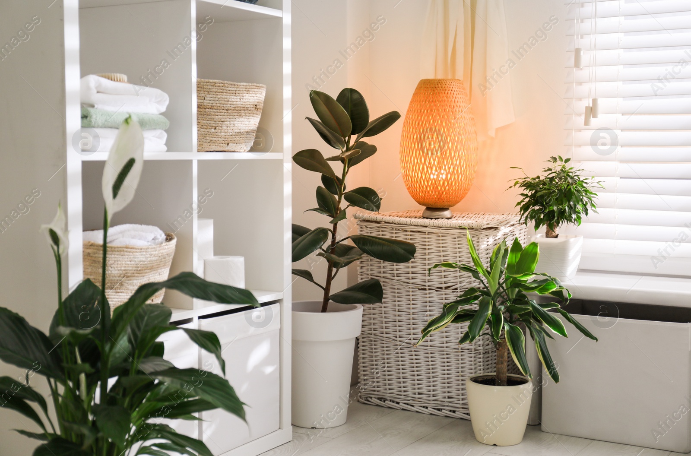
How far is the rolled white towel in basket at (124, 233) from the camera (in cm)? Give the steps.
Opposite edges: (82, 233), (165, 235)
Physical size ≈ 21.7 cm
Size in the image = √((165 − 82)² + (235 − 233)²) = 83 px
Focal length ≈ 680 px
Distance from the camera = focal length × physical size / size in the image = 680 × 21.7 / 83 = 177.8 cm
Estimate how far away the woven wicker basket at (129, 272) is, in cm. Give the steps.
Opposite edges: (82, 257), (173, 256)
Physical size ≈ 23.3 cm
Size in the image = √((173 − 82)² + (257 − 256)²) = 91 px
Distance from the camera = focal length × physical size / size in the image = 680 × 23.3 / 91 = 174.1 cm
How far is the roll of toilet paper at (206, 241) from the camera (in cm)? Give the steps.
Opposite edges: (205, 218), (205, 259)
Physical size ≈ 12.3 cm
Size in the image = 259 − 218 = 41 px
Distance from the camera = focal length × physical size / size in the image = 680 × 12.3 / 41 = 204.0 cm
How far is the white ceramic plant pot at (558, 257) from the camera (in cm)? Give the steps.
Opposite edges: (534, 241), (582, 241)
Physical size ≈ 17.3 cm
Size in the image = 582 − 534 = 48 px
Distance from the camera = focal length × physical size / size in the image = 680 × 17.3 / 48 = 245.1 cm
